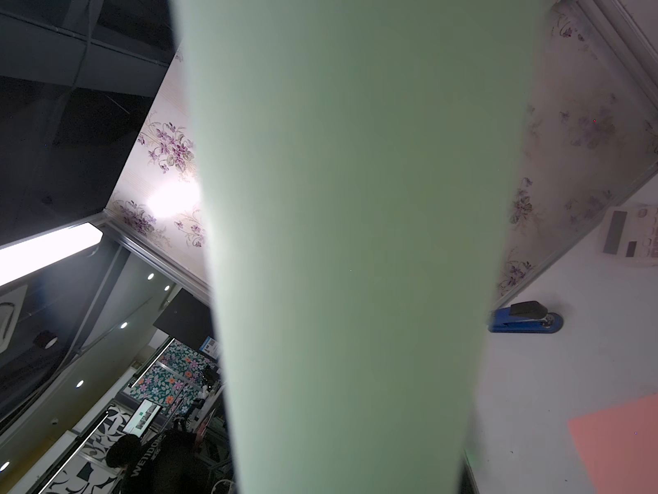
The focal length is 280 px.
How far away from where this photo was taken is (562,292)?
55.7 cm

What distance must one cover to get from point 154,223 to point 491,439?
91.1 cm

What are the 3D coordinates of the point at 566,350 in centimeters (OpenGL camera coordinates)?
(43.3, -17.5, -49.1)

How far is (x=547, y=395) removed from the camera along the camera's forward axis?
475 millimetres

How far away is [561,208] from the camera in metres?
0.660

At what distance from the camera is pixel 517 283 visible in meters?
0.733

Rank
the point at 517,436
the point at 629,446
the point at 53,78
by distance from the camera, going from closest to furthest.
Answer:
the point at 629,446 < the point at 517,436 < the point at 53,78

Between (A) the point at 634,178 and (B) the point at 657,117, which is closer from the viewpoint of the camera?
(B) the point at 657,117

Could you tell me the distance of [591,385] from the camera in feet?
1.415

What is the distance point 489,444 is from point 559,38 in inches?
30.06

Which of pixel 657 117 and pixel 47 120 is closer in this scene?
pixel 657 117

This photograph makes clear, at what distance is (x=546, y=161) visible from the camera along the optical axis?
63.1 centimetres

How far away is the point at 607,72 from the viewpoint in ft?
1.836

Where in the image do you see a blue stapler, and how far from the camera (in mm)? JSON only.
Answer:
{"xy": [525, 318], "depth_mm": 551}

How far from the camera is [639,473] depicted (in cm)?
33.9

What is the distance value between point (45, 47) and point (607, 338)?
2957mm

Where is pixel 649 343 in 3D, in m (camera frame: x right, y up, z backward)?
(0.481, -0.136, -0.399)

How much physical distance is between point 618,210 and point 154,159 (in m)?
1.024
